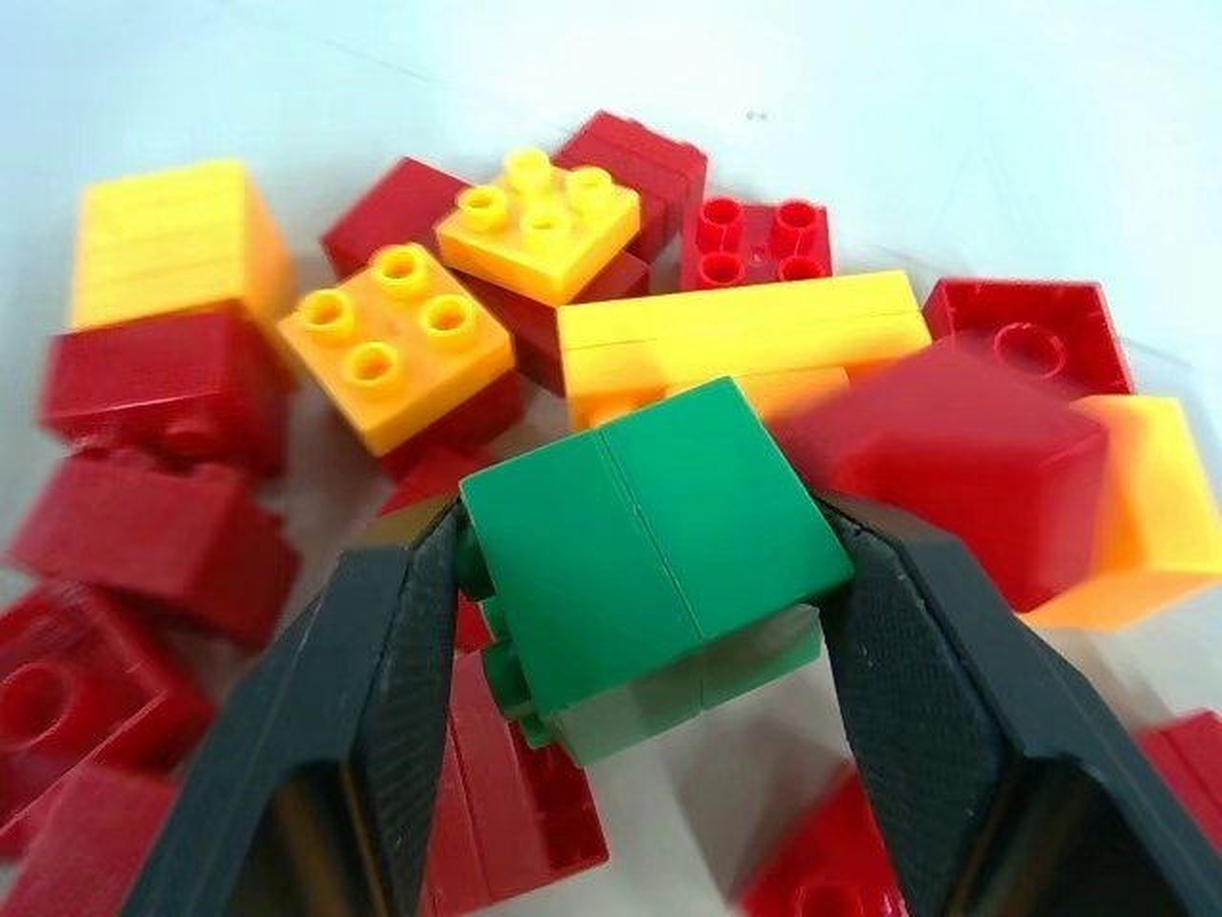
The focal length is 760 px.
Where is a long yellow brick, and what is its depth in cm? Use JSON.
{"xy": [743, 344], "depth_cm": 13.2}
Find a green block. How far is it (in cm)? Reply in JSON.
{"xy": [650, 543], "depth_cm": 8.9}
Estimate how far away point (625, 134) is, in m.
0.174
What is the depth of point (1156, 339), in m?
0.167
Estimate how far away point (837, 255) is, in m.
0.182
